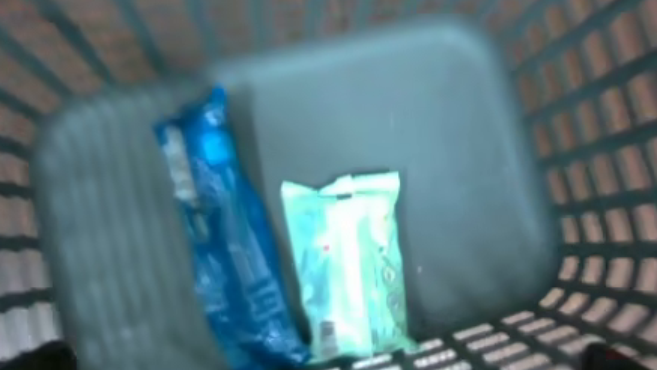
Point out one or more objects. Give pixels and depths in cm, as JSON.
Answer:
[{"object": "shiny blue packet", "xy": [218, 241], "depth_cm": 32.9}]

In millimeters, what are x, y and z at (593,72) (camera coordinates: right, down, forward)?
(160, -68, 298)

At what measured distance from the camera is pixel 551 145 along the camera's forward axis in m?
0.35

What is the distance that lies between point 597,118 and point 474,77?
110 millimetres

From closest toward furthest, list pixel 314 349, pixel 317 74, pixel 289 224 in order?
pixel 314 349 → pixel 289 224 → pixel 317 74

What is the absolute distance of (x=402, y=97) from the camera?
384mm

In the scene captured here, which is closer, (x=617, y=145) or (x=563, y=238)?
(x=617, y=145)

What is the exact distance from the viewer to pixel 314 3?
0.32 metres

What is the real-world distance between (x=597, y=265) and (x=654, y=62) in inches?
5.26

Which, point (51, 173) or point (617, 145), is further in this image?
point (51, 173)

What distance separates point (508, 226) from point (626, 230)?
0.09m

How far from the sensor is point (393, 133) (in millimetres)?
379

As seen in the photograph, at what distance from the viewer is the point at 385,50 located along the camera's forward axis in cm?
38.6

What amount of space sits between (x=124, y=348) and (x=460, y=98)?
31.0cm

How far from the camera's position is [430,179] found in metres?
0.38

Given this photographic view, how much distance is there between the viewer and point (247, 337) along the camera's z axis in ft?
1.05

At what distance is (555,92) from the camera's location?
33.3 centimetres

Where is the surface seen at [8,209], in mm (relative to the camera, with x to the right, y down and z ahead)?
(-201, 16, 300)
